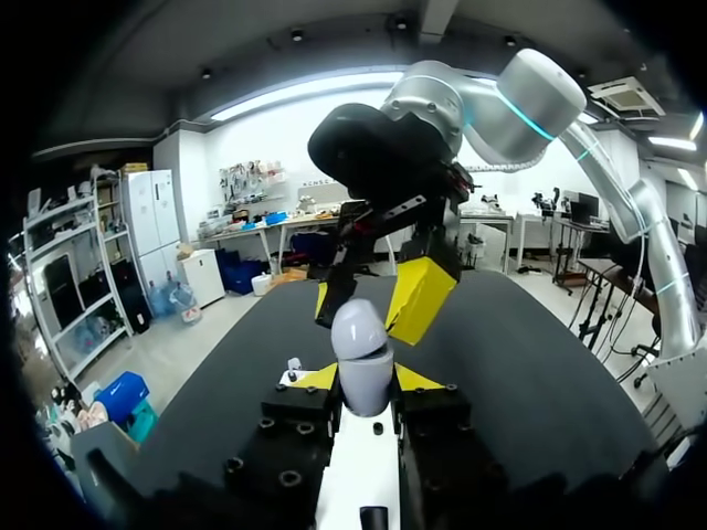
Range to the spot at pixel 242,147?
2710 millimetres
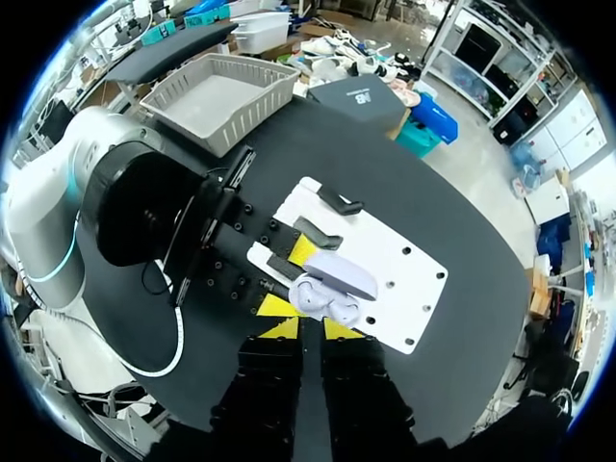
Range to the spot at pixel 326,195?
285 millimetres
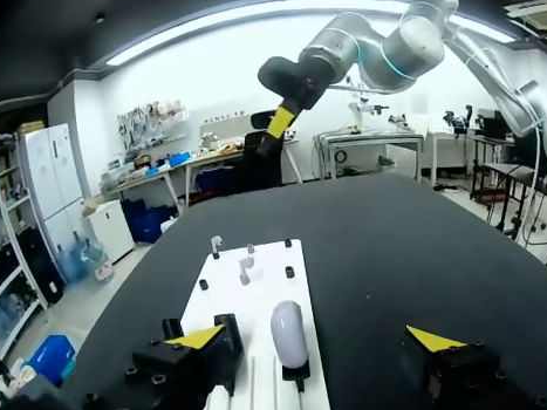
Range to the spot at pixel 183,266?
406 millimetres
